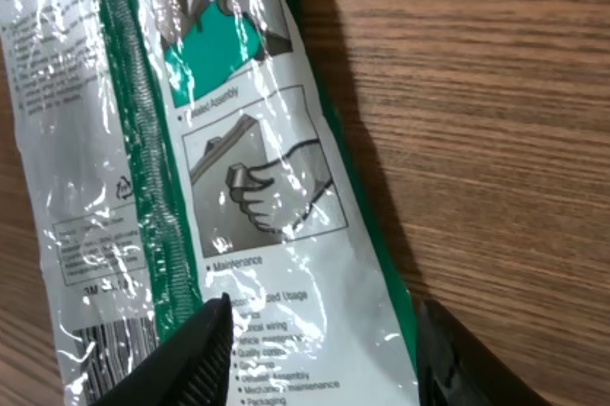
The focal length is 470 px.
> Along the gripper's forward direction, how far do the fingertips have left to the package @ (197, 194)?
I'd say 2.0 inches.
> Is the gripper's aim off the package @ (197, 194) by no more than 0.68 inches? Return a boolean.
false
